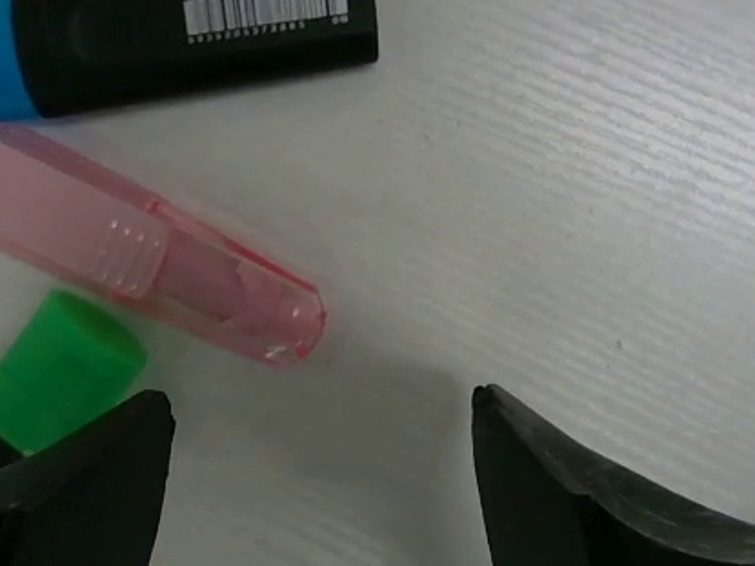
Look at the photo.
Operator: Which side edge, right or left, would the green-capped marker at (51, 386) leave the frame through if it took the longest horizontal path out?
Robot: right
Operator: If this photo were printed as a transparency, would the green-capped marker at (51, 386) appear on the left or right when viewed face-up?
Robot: left
